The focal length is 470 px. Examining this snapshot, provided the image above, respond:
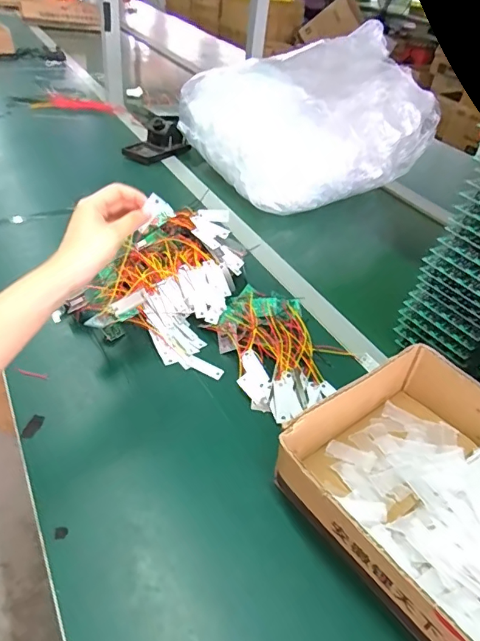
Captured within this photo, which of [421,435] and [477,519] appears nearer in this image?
[477,519]

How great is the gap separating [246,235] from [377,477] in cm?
47.3

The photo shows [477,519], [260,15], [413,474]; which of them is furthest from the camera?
[260,15]

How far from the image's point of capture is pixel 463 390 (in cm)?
50.0

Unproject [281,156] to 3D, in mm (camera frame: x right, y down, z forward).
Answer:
(74, -291, 842)

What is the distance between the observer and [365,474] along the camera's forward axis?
45.8cm

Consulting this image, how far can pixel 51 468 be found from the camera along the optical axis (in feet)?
1.521

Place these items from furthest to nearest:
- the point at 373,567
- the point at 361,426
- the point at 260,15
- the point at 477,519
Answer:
the point at 260,15 → the point at 361,426 → the point at 477,519 → the point at 373,567

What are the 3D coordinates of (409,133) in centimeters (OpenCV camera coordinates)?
(32.1, -35.4, 89.8)

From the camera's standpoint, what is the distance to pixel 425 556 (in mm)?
385

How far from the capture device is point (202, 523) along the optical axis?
0.430 meters

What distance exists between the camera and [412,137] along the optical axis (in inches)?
36.70

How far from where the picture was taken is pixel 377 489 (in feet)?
1.457

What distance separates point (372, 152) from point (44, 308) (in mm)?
711

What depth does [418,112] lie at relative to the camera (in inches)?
35.57

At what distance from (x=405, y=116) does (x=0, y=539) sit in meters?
1.256

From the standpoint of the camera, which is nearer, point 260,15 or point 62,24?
point 260,15

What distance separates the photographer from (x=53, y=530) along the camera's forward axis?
41.2 cm

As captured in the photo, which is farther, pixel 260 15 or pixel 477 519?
pixel 260 15

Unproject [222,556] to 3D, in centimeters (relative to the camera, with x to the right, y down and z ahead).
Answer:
(-1.5, 20.2, 40.7)

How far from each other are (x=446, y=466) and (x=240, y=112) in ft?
2.211

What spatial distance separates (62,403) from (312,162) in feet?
1.926

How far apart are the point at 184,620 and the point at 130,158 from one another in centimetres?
91.7
